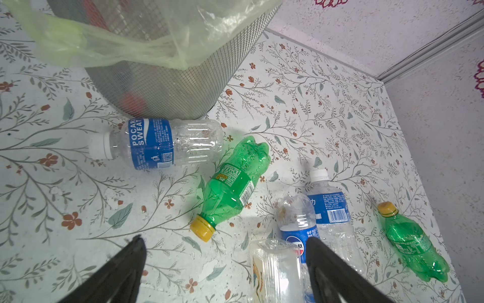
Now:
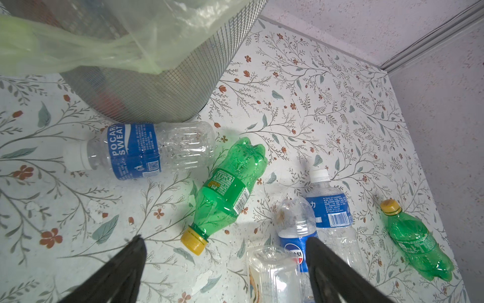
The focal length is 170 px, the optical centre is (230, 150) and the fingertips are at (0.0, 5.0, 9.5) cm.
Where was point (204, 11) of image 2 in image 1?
[228, 20]
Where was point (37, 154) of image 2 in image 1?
[61, 144]
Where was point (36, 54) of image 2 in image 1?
[85, 51]
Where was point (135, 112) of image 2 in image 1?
[152, 108]
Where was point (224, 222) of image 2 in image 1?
[229, 214]
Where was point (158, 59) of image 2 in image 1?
[187, 57]
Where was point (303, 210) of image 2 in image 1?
[303, 205]
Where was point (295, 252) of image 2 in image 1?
[296, 244]
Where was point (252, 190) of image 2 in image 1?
[255, 186]
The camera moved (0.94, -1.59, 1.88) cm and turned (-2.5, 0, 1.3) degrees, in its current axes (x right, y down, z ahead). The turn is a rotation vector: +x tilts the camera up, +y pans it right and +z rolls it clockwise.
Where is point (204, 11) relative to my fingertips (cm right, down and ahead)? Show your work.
In image 1: (228, 20)
Lens distortion: small
With the camera's turn undone = (228, 20) rotated by (2.5, 0, -1.3) degrees = (225, 8)
Disparity in x = 225 - 204 = 21 px
Pixels from centre = 225 - 230 = -5 px
Depth = (focal length * move right - pixels from centre * move ahead) / disparity = (170 * 0.94 - (-5) * 1.88) / 21 = (159.8 - (-9.4)) / 21 = 169.2 / 21 = 8.1 cm
Right of the camera: about -1.2 cm
Down from the camera: about -6.2 cm
Offset = (right, down, depth) - fingertips = (-1.2, -6.2, 8.1) - (0.0, 5.0, 9.5) = (-1.2, -11.2, -1.4) cm
Is that point where the fingertips would close? no
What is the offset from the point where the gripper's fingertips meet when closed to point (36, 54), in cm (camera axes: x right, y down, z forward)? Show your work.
In image 1: (85, 51)
Lens distortion: small
With the camera's turn undone = (85, 51) rotated by (2.5, 0, -1.3) degrees = (79, 44)
Disparity in x = 79 - 36 = 43 px
Pixels from centre = 79 - 230 = -151 px
Depth = (focal length * move right - pixels from centre * move ahead) / disparity = (170 * 0.94 - (-151) * 1.88) / 43 = (159.8 - (-283.88)) / 43 = 443.68 / 43 = 10.3 cm
Right of the camera: about -11.8 cm
Down from the camera: about -5.5 cm
Offset = (right, down, depth) - fingertips = (-11.8, -5.5, 10.3) - (0.0, 5.0, 9.5) = (-11.8, -10.5, 0.8) cm
Is that point where the fingertips would close? no
